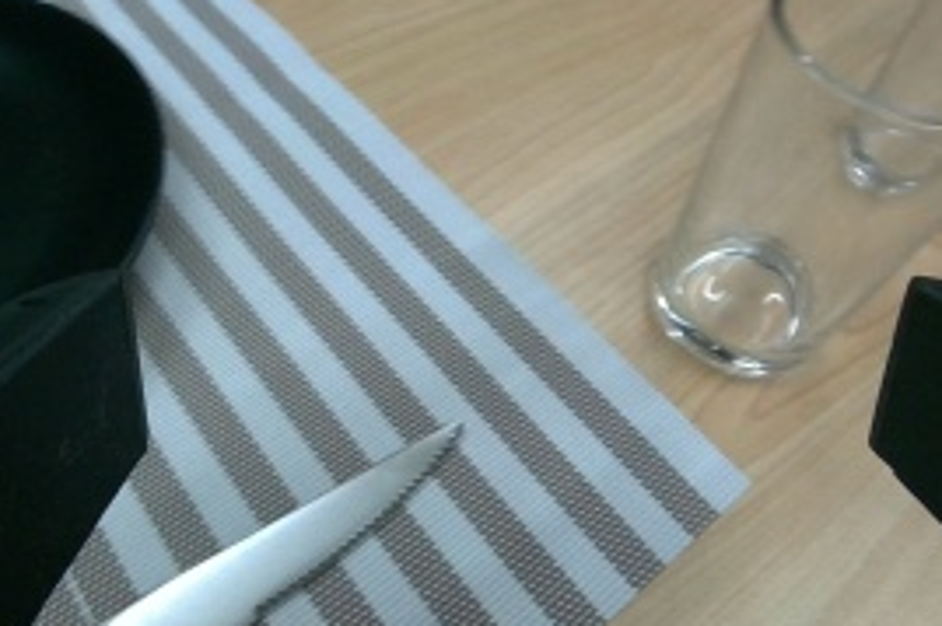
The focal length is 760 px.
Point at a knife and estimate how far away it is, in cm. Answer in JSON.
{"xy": [208, 603], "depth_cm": 18.8}
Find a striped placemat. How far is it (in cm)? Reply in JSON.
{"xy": [351, 323], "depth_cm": 24.3}
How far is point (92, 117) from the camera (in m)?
0.272
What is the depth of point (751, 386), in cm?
23.7
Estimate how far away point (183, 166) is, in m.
0.279
